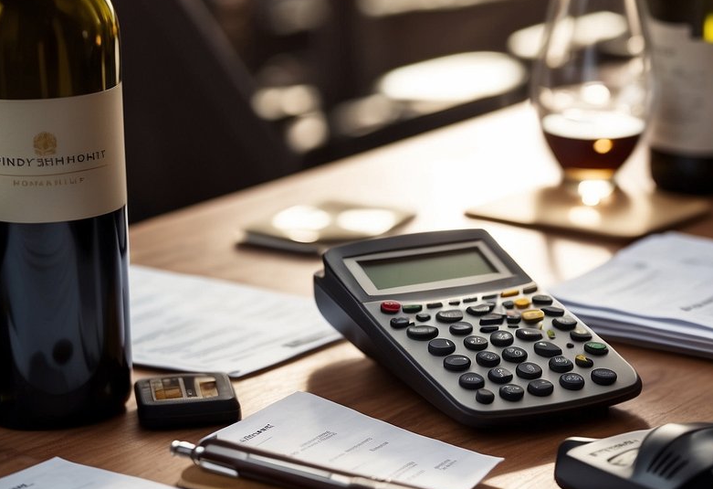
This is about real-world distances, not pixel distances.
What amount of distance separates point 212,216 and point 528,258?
0.33 meters

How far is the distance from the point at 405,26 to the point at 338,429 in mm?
4173

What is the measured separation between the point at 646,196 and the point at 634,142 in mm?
59

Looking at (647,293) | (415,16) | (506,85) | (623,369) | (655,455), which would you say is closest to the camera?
(655,455)

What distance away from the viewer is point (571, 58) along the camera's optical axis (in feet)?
4.32

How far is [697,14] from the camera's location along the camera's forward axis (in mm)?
1330

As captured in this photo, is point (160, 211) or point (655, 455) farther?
point (160, 211)

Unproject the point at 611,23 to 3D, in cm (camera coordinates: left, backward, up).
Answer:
(-25, -128, 21)

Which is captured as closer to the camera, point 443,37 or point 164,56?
point 164,56

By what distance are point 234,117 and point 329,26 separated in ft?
7.30

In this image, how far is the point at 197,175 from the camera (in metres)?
2.05

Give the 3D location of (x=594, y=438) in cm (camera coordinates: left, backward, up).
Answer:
(-15, -80, -12)

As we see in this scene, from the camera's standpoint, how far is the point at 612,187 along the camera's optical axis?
1.39 meters

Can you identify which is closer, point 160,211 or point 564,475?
point 564,475

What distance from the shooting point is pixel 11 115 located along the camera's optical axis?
76 centimetres

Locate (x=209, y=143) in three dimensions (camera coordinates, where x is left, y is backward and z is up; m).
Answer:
(0.23, -2.05, 0.16)

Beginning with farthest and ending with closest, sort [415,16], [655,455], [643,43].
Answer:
[415,16]
[643,43]
[655,455]

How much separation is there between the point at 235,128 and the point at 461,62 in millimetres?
2185

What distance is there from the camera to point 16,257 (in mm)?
788

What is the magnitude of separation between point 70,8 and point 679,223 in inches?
27.7

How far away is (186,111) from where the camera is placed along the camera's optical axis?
2.03m

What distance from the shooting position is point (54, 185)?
78 cm

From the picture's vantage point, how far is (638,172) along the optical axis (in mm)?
1461
